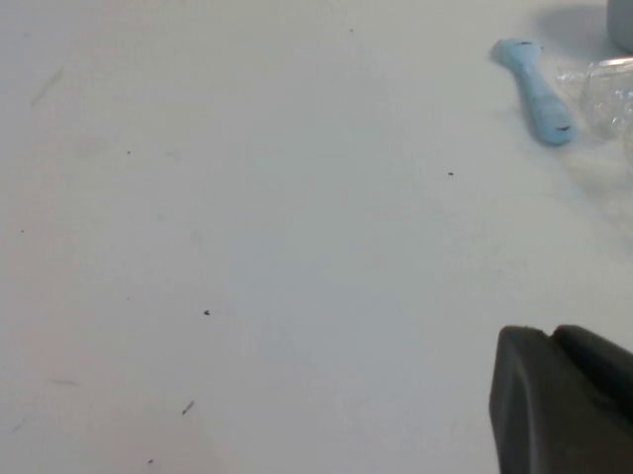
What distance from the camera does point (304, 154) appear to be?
381 mm

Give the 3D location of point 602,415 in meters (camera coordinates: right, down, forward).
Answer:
(0.039, 0.024, 0.083)

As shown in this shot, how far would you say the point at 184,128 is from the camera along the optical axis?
41.0 cm

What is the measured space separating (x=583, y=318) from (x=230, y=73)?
12.15 inches

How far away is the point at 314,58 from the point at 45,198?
8.80 inches

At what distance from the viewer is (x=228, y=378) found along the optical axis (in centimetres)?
26.8

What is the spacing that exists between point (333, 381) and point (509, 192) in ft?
0.513

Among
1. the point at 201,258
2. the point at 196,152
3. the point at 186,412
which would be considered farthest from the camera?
the point at 196,152

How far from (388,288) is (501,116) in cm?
16.8

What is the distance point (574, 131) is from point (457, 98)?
0.082m

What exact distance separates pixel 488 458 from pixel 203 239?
18.4 centimetres

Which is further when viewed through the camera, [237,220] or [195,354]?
[237,220]

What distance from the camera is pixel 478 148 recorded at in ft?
1.224

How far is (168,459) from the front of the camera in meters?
0.244

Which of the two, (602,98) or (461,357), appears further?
(602,98)

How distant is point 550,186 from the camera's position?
34.2 cm

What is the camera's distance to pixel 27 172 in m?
0.388

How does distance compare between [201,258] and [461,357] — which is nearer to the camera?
[461,357]

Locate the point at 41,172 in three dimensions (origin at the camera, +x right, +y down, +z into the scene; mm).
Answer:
(-177, -45, 387)

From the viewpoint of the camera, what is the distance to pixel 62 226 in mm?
350

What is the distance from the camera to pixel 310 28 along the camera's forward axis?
503mm

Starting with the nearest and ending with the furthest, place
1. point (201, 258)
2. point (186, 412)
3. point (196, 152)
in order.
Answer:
point (186, 412), point (201, 258), point (196, 152)

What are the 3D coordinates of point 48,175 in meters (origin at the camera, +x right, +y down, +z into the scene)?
(-0.171, -0.043, 0.384)
